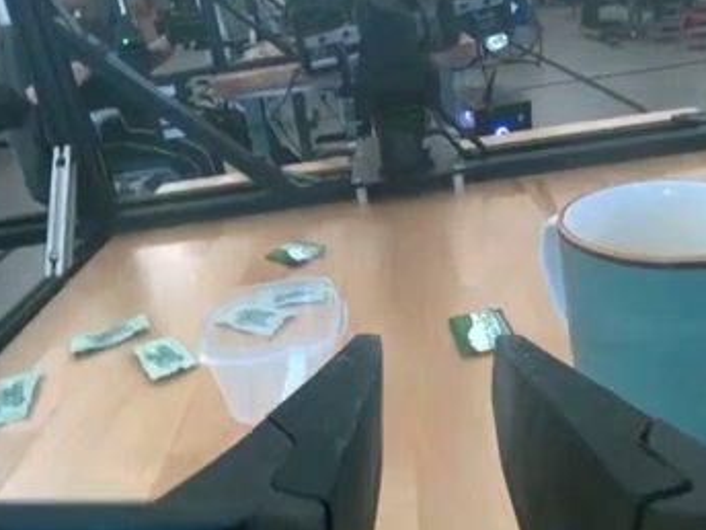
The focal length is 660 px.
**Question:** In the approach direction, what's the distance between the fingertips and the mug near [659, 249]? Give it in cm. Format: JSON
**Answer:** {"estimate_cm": 15.2}

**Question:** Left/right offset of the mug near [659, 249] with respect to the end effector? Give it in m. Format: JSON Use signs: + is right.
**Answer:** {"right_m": 0.099}

